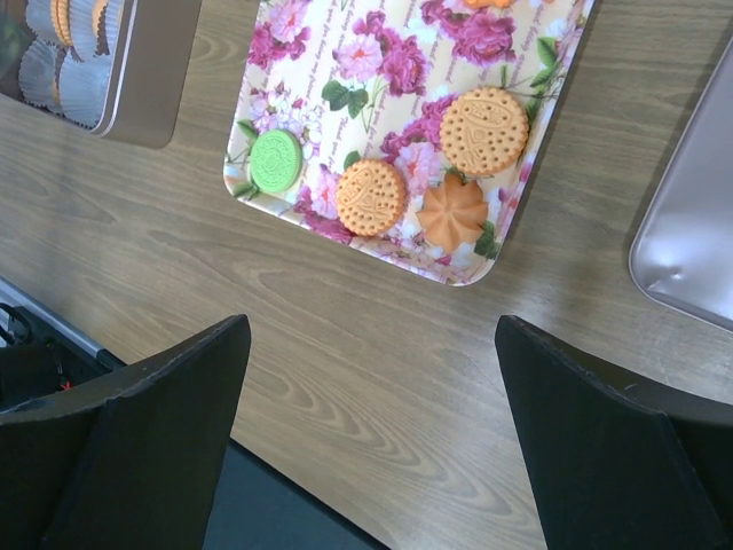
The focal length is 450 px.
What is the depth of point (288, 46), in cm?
31.1
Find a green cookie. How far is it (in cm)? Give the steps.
Location: (276, 157)
Edge pixels: (276, 130), (276, 191)
Span in the image = 191 - 130 = 61 px
Actual span ~ 4.3 cm
Depth = focal length * actual span / span in the image = 450 * 4.3 / 61 = 31.7 cm
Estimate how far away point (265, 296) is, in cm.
34.2
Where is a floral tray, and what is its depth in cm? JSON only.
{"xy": [362, 77], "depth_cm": 28.3}
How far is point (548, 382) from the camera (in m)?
0.110
